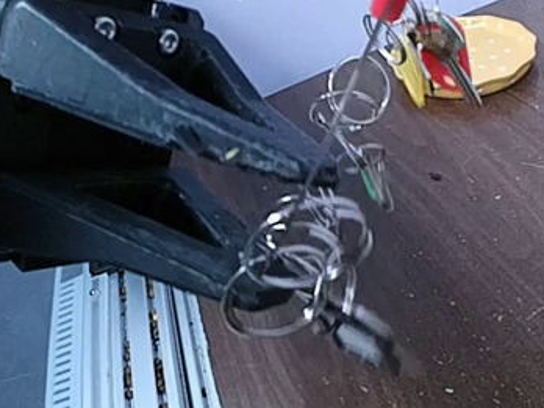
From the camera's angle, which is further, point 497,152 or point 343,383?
point 497,152

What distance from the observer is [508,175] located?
1.544 feet

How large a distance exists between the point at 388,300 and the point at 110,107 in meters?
0.347

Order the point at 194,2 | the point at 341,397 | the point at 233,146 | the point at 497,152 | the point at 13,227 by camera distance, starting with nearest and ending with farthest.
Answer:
the point at 233,146 → the point at 13,227 → the point at 341,397 → the point at 497,152 → the point at 194,2

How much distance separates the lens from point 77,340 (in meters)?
0.477

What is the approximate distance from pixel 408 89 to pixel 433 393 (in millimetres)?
397

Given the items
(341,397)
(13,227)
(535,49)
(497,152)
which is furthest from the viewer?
(535,49)

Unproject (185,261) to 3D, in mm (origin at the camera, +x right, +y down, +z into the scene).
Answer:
(-18, 12, 107)

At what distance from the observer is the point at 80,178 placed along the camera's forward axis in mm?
135

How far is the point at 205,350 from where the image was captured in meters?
0.429

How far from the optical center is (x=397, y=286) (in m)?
0.419

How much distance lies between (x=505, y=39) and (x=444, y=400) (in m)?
0.490

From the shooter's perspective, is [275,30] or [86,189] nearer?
[86,189]

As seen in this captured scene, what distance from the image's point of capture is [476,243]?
1.398ft

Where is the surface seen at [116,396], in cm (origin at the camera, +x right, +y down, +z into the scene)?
(-12.7, 16.3, 41.3)

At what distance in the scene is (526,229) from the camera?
41.7 cm

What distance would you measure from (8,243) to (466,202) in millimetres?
417

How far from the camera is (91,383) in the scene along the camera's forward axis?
0.429 meters

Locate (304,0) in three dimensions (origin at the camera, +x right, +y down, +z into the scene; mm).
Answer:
(53, -301, 753)

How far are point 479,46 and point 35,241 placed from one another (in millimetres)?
653

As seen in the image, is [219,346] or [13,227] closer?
[13,227]

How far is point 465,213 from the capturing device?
0.456m
